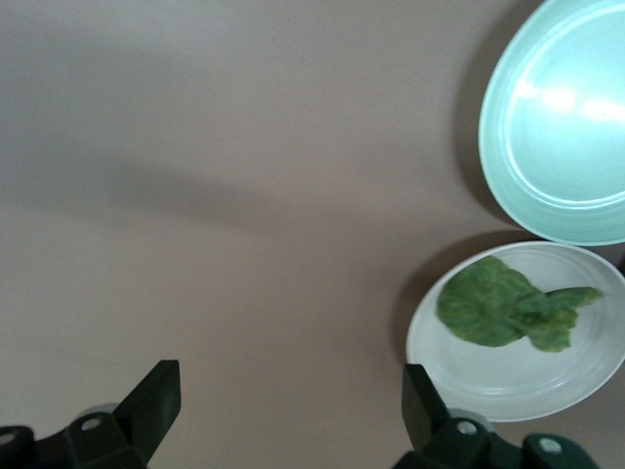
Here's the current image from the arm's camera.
Need depth of the lettuce at column 502, row 305 from the camera. Reply in plain English.
The depth is 33.1cm.
the depth at the spot at pixel column 491, row 441? Reply in plain English.
It's about 10.1cm away.
what is distance of the spot at pixel column 99, row 250 to the camera
Reply in plain English.
That's 35.8cm.
